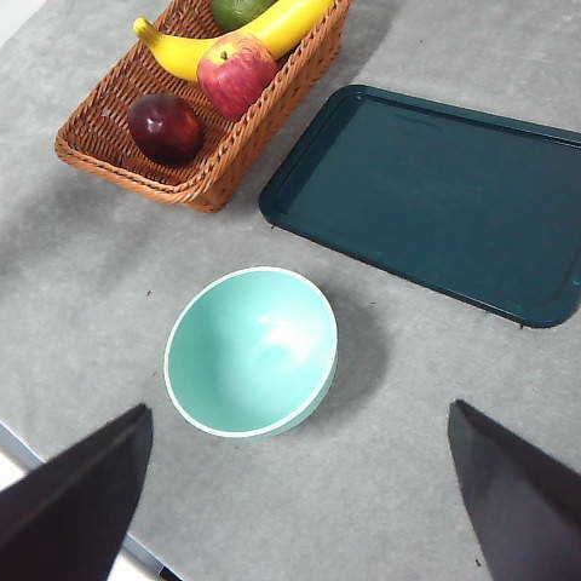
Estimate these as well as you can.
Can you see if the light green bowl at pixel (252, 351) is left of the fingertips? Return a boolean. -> True
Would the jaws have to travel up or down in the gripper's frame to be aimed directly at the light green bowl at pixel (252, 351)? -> Down.
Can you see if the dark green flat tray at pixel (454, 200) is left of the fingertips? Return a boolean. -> False
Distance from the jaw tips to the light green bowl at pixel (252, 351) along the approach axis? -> 26.7 cm.
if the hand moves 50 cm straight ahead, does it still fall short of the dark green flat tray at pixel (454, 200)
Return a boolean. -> False
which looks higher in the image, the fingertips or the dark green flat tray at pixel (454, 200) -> The dark green flat tray at pixel (454, 200).
